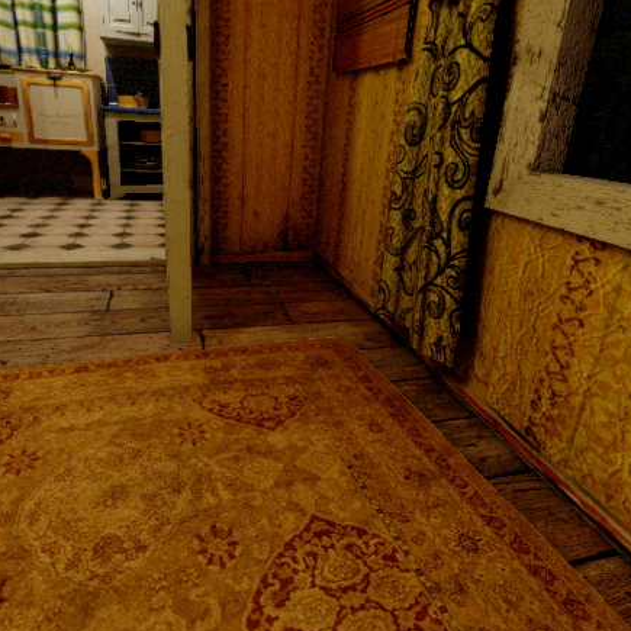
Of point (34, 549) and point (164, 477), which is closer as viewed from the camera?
point (34, 549)

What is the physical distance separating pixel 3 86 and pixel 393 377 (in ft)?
14.0

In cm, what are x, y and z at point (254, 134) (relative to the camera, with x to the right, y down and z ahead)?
(-33, -97, 241)

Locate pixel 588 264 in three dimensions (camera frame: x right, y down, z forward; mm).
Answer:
(586, -112, 1021)

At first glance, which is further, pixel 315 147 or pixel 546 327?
pixel 315 147

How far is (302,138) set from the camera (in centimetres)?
250

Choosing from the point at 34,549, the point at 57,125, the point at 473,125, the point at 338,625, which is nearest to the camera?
the point at 338,625

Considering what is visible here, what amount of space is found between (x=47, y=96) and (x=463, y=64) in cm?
377

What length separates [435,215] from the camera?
4.35ft

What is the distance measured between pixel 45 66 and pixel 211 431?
14.3 ft

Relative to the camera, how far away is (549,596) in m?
0.88

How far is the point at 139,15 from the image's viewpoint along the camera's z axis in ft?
12.3

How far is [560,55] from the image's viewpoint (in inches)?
41.4

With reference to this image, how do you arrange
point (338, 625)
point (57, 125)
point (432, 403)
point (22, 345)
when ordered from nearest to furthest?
point (338, 625) < point (432, 403) < point (22, 345) < point (57, 125)

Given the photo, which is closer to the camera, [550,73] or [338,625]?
[338,625]

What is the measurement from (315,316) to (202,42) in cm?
140

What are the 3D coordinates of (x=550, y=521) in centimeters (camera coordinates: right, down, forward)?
(51, 45, 107)

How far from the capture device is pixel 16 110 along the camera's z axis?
143 inches

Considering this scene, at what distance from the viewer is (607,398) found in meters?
1.01

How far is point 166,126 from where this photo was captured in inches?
52.9

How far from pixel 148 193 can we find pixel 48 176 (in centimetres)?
97

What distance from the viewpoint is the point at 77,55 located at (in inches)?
159

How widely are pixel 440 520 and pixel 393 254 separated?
2.81 ft
